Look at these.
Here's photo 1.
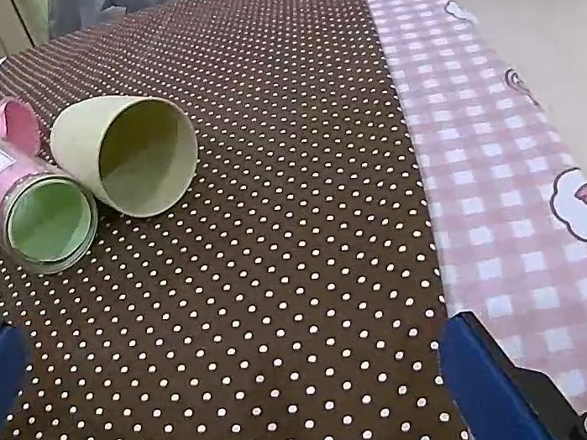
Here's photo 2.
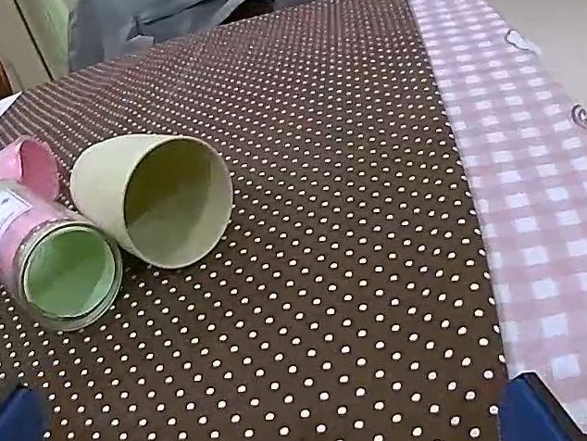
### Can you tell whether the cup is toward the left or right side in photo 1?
Left.

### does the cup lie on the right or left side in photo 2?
Left.

